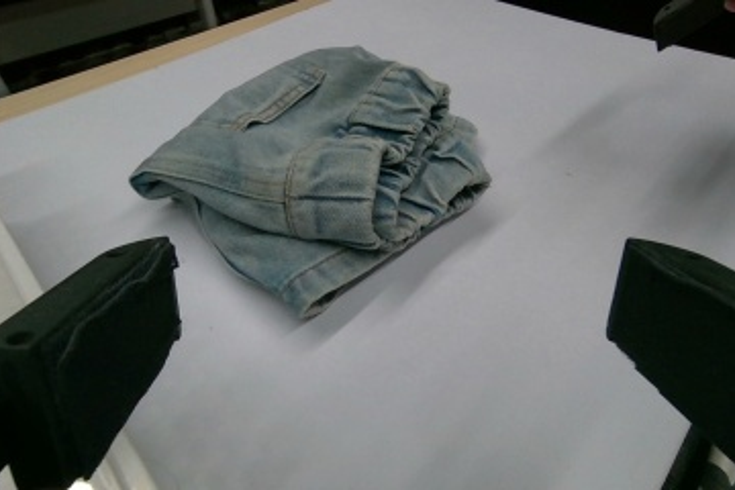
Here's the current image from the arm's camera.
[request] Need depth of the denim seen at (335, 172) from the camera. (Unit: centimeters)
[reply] I'd say 21.8 cm.
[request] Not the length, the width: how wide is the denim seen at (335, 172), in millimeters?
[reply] I'd put it at 160 mm.
